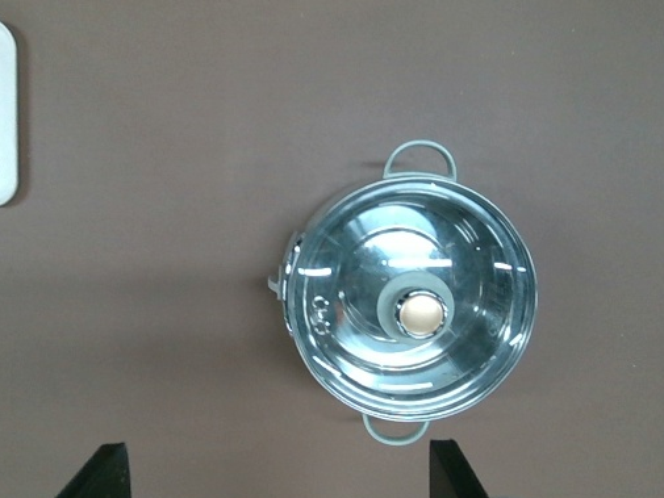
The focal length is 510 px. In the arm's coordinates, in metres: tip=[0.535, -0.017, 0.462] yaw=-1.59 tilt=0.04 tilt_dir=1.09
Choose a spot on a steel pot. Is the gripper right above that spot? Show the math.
Steel pot: at (405, 283)
Spot straight below the gripper: (313, 290)
Offset right in the image ≈ 0.084 m
Offset up in the image ≈ 0.015 m
Image right, in the arm's axes = (cos(yaw), sin(yaw)) = (cos(-1.59), sin(-1.59)) = (-0.019, -1.000)
Image up, in the arm's axes = (-sin(yaw), cos(yaw)) = (1.000, -0.019)
Move = offset right · image right + offset up · image up = 0.084 · (-0.019, -1.000) + 0.015 · (1.000, -0.019) = (0.013, -0.084) m
New position = tip + move = (0.535, -0.017) + (0.013, -0.084) = (0.548, -0.101) m
Distance to move = √(0.013² + (-0.084)²) = 0.085 m
Lined up (within 0.02 m)? 0.085 ≥ 0.02, so no
